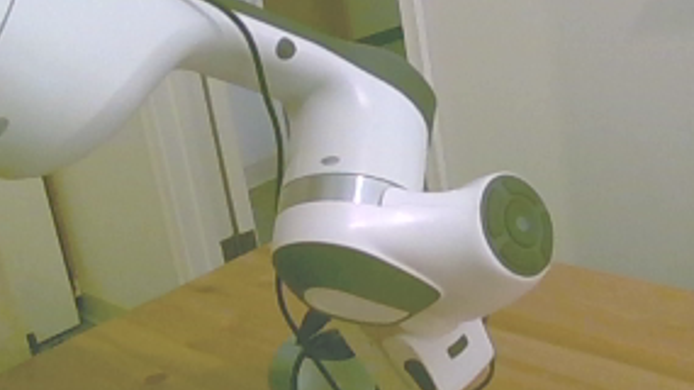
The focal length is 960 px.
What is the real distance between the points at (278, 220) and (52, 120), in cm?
18.5
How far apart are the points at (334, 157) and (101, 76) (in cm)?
17.4
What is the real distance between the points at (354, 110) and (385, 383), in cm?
27.0
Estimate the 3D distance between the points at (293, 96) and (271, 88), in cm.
1.7
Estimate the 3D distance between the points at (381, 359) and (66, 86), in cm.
39.5
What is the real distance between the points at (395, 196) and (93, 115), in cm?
19.7
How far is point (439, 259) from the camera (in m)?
0.598
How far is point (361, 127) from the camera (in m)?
0.619
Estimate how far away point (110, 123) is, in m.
0.483
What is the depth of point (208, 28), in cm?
55.2
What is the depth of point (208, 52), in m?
0.571
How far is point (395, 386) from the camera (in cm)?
76.9
